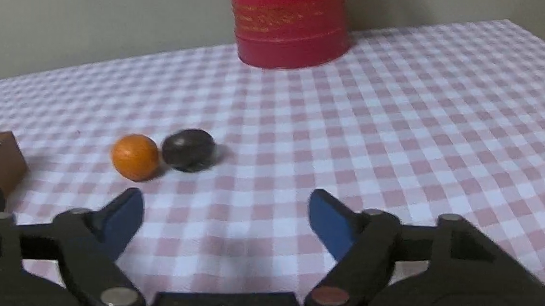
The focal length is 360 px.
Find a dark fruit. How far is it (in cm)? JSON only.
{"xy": [190, 149], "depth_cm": 26.0}
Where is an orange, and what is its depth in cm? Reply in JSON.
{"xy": [134, 153], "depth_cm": 26.5}
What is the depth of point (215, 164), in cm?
28.2
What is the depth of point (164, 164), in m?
0.291
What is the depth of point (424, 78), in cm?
34.4
